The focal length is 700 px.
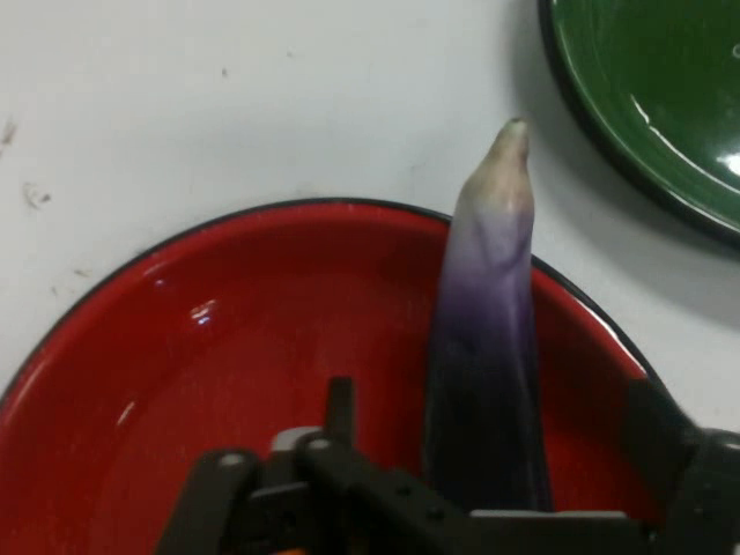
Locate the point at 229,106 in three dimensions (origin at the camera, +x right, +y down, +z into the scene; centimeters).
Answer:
(-6.2, -7.5, 31.0)

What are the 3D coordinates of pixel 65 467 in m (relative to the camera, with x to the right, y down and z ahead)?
(-0.111, 0.070, 0.257)

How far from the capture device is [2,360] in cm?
29.1

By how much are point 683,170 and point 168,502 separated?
8.66 inches

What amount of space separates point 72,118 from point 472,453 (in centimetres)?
24.1

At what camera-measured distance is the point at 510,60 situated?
0.959 feet

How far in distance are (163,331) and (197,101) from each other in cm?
10.9

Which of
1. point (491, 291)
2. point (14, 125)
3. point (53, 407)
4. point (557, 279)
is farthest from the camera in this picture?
point (14, 125)

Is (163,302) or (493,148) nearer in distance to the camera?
(493,148)

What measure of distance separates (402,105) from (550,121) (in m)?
0.061

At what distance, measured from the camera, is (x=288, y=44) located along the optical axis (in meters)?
0.314

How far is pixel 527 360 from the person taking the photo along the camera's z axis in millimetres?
197

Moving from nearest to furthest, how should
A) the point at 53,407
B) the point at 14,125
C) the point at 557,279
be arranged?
the point at 557,279 < the point at 53,407 < the point at 14,125

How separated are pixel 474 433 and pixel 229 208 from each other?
15.0 centimetres

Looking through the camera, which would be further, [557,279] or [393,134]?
[393,134]

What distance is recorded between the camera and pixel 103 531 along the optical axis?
0.841 feet

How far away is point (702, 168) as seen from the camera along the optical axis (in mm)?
256

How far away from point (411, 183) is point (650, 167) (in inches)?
3.61

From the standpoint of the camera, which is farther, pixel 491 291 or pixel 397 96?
pixel 397 96

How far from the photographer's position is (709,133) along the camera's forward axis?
26.0 cm

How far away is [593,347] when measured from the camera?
0.221 meters

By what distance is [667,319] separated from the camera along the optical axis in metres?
0.250

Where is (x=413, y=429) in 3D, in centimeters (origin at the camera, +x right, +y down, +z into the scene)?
(1.5, 5.5, 25.0)
